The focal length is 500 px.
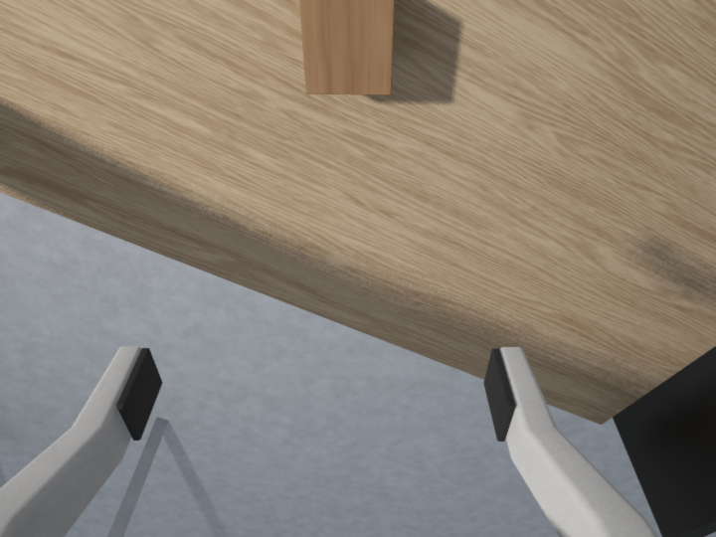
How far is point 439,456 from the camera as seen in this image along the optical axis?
89.53 inches

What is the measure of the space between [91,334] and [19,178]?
1.624 meters

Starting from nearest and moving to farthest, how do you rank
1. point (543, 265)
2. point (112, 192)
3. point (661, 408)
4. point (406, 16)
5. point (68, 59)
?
1. point (406, 16)
2. point (68, 59)
3. point (112, 192)
4. point (543, 265)
5. point (661, 408)

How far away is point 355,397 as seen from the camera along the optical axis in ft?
6.639

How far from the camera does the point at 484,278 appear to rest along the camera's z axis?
468 mm

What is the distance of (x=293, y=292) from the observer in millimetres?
488

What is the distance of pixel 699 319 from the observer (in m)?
0.490

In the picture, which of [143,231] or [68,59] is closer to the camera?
[68,59]

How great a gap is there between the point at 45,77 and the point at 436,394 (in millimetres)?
1829

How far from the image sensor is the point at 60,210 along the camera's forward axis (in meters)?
0.438

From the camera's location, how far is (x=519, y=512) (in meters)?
2.570

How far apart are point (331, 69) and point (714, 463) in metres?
0.540

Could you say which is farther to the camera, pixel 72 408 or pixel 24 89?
pixel 72 408

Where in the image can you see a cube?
[347, 46]

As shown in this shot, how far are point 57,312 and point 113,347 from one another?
232 millimetres

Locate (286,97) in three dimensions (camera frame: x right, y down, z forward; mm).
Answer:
(-52, -125, 368)

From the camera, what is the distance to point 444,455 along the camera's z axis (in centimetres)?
226.7

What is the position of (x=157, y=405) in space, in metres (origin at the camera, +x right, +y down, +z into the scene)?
(-0.845, 0.576, 2.109)
